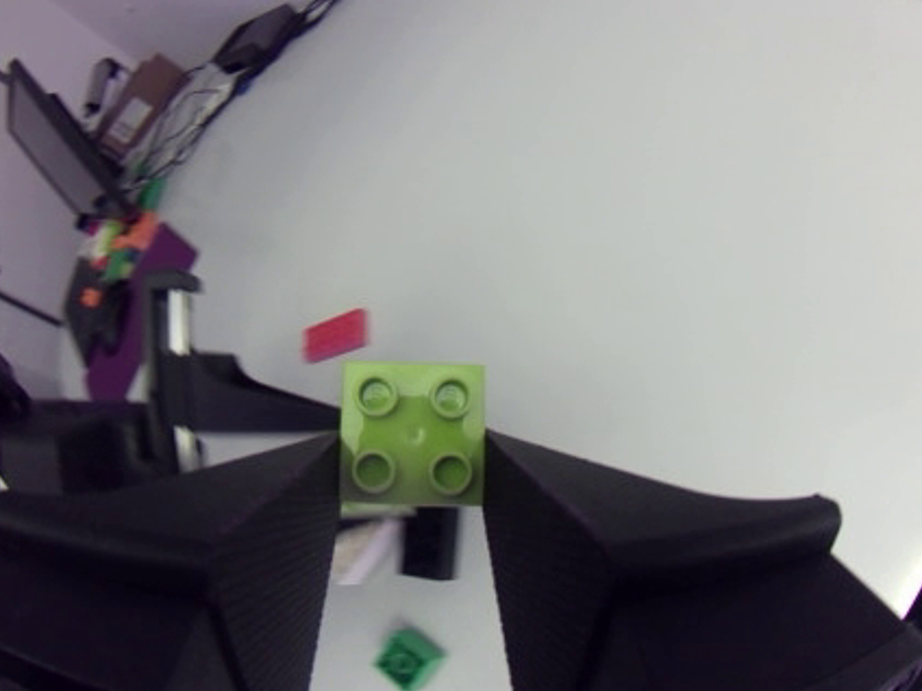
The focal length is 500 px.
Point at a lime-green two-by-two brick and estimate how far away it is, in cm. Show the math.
Location: (409, 403)
Endpoints: (411, 505), (415, 366)
Span in the image = sqrt((415 - 411)^2 + (505 - 366)^2) = 139 px
True span ≈ 3.1 cm
Depth = focal length * true span / span in the image = 500 * 3.1 / 139 = 11.2 cm
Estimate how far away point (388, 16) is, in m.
0.635
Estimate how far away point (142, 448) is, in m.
0.166
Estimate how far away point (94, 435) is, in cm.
15.4
